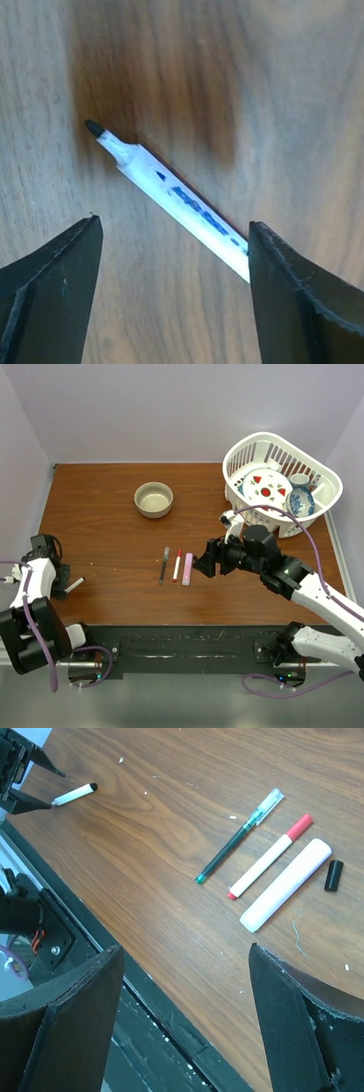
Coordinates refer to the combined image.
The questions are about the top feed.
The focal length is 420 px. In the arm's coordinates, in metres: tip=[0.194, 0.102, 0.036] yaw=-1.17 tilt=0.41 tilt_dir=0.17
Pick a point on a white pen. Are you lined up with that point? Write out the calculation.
White pen: at (177, 202)
Where the gripper would land: (169, 201)
Gap right in the picture ≈ 0.003 m
Gap up in the picture ≈ 0.000 m
Picture right, in the arm's axes = (cos(yaw), sin(yaw)) = (cos(-1.17), sin(-1.17)) = (0.390, -0.921)
Picture up, in the arm's axes = (-sin(yaw), cos(yaw)) = (0.921, 0.390)
Move = gap right × picture right + gap up × picture up = 0.003 × (0.390, -0.921) + 0.000 × (0.921, 0.390) = (0.001, -0.003) m
Target = tip + move = (0.194, 0.102) + (0.001, -0.003) = (0.195, 0.099) m
Length of the move = √(0.001² + (-0.003)²) = 0.003 m
Lined up (within 0.02 m)? 0.003 < 0.02, so yes
